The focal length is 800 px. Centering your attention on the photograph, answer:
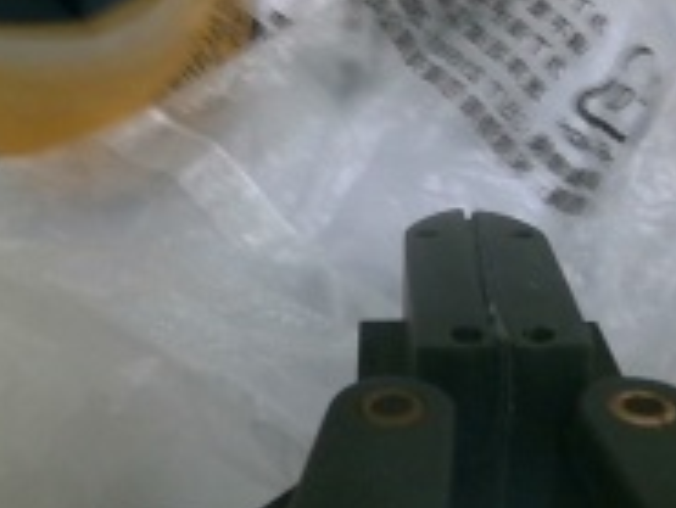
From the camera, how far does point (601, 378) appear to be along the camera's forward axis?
0.253ft

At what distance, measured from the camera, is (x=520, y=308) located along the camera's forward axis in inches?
3.23

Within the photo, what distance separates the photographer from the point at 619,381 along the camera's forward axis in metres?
0.072

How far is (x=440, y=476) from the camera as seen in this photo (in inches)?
2.39

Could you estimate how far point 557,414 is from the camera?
0.076 m

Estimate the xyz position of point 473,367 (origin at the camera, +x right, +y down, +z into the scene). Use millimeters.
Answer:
(13, 11, 77)

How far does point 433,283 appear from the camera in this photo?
89mm

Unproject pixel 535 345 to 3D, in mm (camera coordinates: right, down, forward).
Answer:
(19, 9, 76)

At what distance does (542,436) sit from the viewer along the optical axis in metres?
0.076

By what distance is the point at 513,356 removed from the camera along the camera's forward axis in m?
0.076

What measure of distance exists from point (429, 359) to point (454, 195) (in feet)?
0.251

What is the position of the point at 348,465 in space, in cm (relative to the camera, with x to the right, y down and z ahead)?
(0.1, 1.7, 6.3)

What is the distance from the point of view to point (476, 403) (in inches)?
3.03
